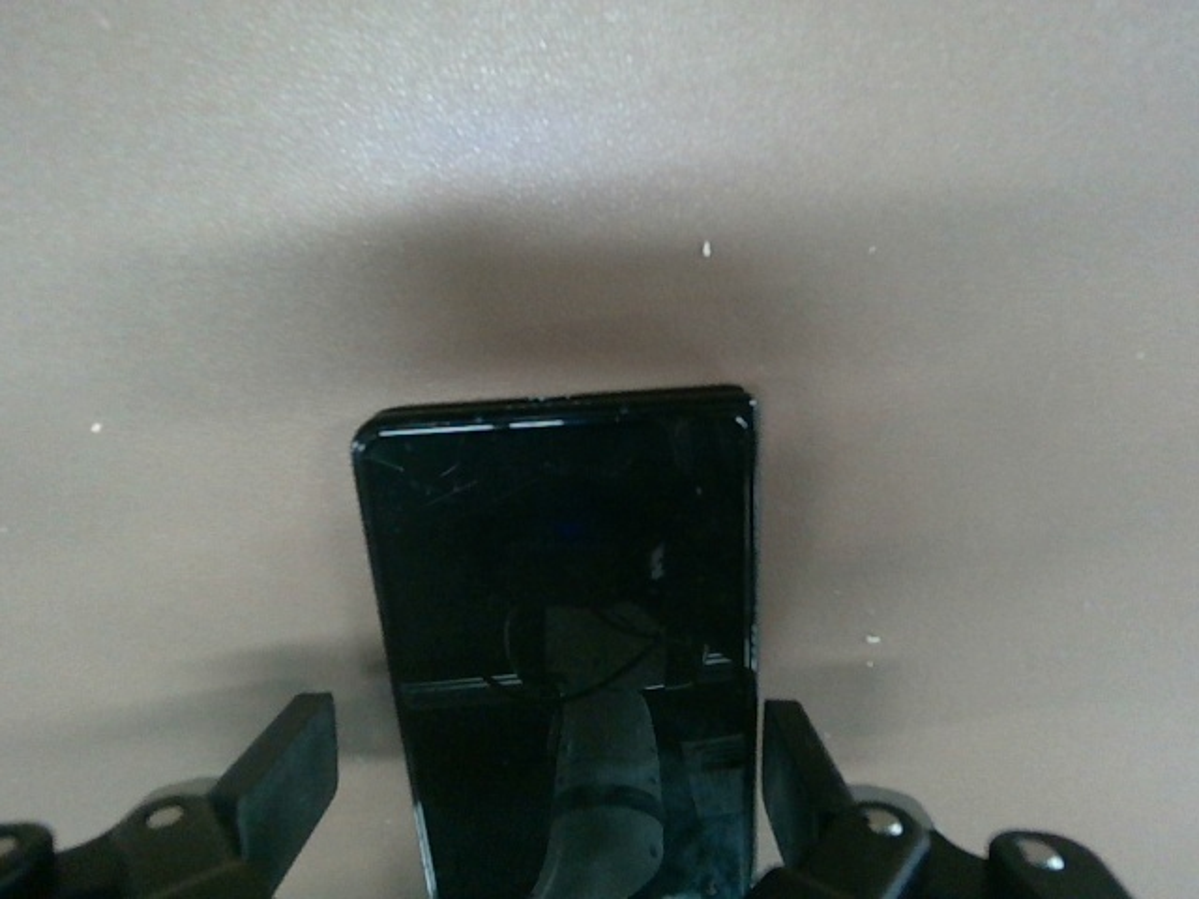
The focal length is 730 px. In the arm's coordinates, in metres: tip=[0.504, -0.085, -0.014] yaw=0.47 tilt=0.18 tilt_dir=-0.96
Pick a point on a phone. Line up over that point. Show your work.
Phone: pixel (564, 544)
Where the gripper would land: (556, 716)
Error right in the picture ≈ 0.003 m
Error up in the picture ≈ 0.051 m
Picture right, in the arm's axes = (cos(yaw), sin(yaw)) = (cos(0.47), sin(0.47)) = (0.892, 0.453)
Picture up, in the arm's axes = (-sin(yaw), cos(yaw)) = (-0.453, 0.892)
Move = error right × picture right + error up × picture up = 0.003 × (0.892, 0.453) + 0.051 × (-0.453, 0.892) = (-0.020, 0.047) m
New position = tip + move = (0.504, -0.085) + (-0.020, 0.047) = (0.484, -0.038) m
Length of the move = √((-0.020)² + 0.047²) = 0.051 m
Lined up before the move (within 0.02 m)? 0.051 ≥ 0.02, so no
